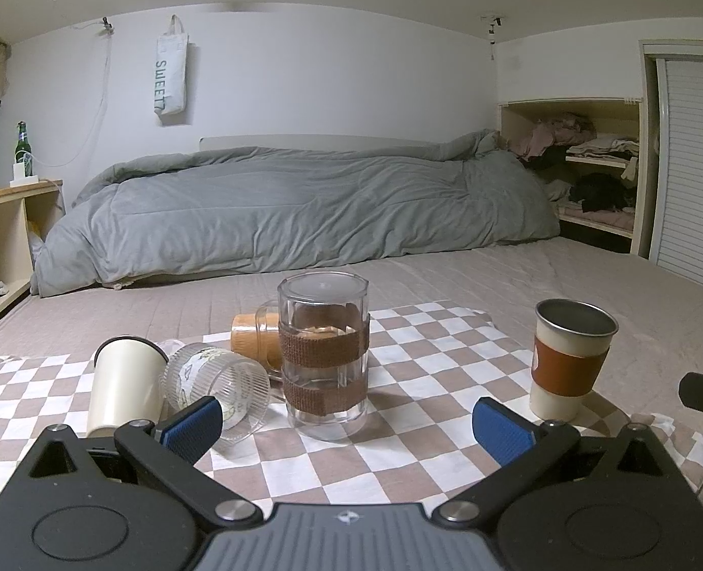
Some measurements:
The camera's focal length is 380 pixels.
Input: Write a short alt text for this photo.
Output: Gripper's view of assorted cups on a checkered cloth in a bedroom.
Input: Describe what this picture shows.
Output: A robot gripper faces several cups, some upright and some lying on their sides, on a checkered cloth, with a bed covered by a rumpled grey duvet and shelves of clothes behind.
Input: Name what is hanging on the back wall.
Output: A white bag with green lettering
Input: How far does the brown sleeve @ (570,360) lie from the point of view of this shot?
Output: 0.280 m
